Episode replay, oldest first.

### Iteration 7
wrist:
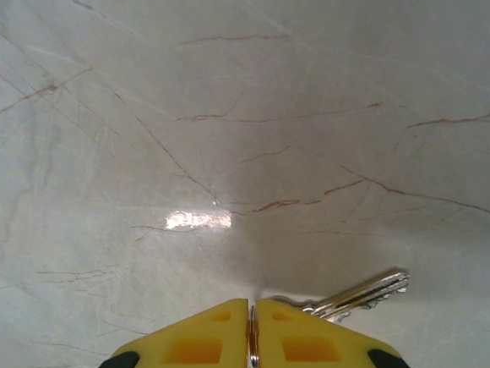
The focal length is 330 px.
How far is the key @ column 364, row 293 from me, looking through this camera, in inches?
3.6 in

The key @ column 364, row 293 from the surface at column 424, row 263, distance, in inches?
0.7 in

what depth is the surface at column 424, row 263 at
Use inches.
3.3 in


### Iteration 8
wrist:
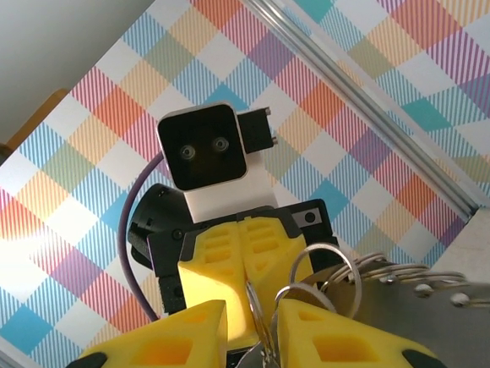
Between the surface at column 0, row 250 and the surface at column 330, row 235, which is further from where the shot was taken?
the surface at column 0, row 250

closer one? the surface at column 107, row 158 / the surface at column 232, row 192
the surface at column 232, row 192

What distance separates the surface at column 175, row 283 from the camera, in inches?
7.1 in

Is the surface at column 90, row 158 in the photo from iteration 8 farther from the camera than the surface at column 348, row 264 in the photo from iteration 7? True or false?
true

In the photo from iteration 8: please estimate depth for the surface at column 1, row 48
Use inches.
77.8 in

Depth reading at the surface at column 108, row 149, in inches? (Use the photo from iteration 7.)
3.5 in

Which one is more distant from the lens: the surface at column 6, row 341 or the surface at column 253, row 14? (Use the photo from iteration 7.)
the surface at column 6, row 341

